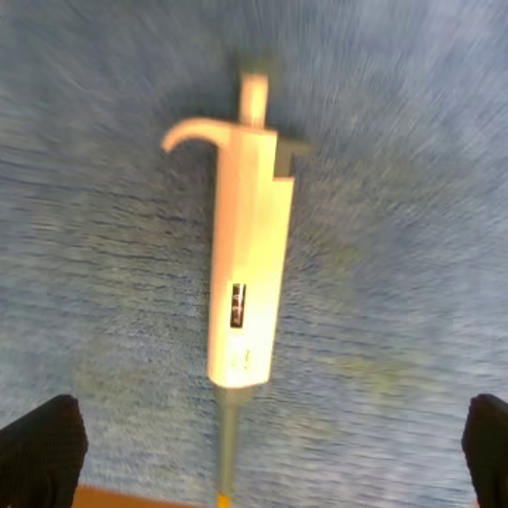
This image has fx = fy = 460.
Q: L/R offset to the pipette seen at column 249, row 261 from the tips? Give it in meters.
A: left: 0.014 metres
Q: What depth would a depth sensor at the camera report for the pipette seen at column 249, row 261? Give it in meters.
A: approx. 0.206 metres
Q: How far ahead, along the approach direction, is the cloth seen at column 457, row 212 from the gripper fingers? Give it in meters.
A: approx. 0.138 metres
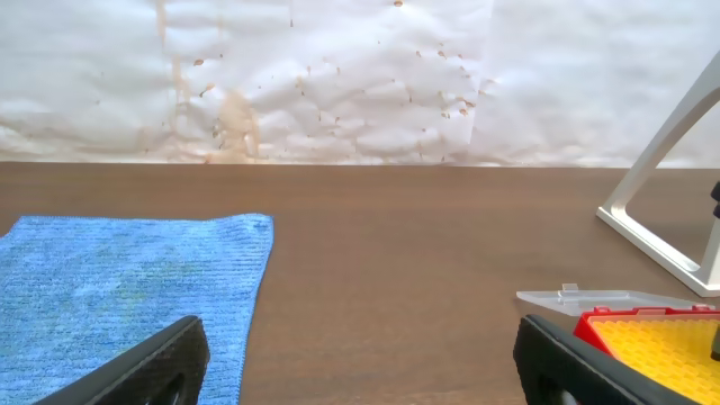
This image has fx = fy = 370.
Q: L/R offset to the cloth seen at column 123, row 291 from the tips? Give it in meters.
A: left: 0.226 metres
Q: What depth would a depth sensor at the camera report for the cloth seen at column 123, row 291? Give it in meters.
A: approx. 0.337 metres
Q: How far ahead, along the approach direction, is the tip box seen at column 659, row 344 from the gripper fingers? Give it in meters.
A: approx. 0.113 metres
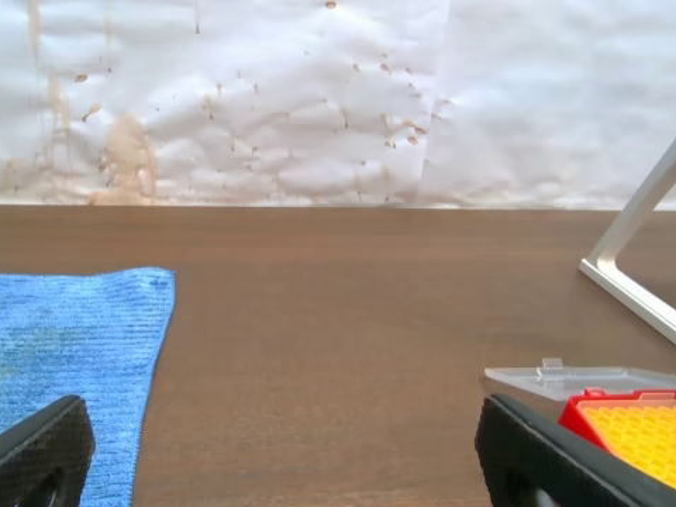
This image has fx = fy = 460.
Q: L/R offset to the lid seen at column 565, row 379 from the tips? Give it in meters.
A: right: 0.215 metres
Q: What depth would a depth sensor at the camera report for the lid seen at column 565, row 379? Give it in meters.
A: approx. 0.355 metres
